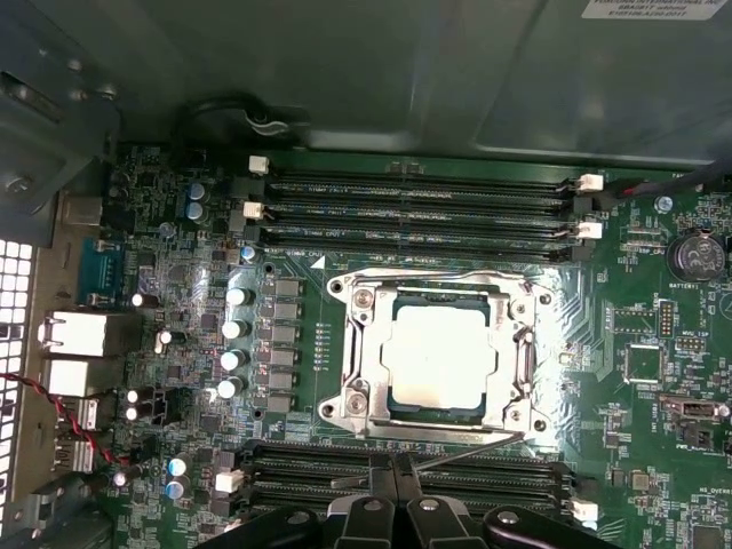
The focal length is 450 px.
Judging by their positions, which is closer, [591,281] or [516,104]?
[516,104]

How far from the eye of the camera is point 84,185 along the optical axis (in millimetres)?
191

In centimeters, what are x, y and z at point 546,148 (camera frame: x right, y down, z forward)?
(7.9, -5.8, 19.6)

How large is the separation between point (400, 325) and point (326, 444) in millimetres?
63

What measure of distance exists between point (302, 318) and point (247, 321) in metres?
0.03

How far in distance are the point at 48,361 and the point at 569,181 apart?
0.23 m

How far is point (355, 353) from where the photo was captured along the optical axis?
0.20m

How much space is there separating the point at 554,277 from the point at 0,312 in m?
0.22

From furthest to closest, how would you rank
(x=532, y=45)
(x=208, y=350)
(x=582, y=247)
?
(x=208, y=350) → (x=582, y=247) → (x=532, y=45)

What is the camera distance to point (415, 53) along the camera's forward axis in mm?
135

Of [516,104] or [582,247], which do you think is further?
[582,247]

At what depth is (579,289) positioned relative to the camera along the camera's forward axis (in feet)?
0.67

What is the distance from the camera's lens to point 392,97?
6.47 inches

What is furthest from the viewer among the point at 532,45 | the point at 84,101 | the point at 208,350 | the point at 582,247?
the point at 208,350

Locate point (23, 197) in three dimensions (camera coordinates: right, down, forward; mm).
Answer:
(-116, -28, 151)

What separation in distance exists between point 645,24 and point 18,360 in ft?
0.77

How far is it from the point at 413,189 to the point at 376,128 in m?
0.03

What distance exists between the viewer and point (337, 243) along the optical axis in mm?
207

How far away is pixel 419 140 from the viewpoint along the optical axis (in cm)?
19.8

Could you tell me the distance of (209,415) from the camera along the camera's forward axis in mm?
205

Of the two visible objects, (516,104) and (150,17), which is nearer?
(150,17)

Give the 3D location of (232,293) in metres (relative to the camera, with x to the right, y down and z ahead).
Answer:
(-0.060, 0.006, 0.201)

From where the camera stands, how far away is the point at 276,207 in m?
0.21
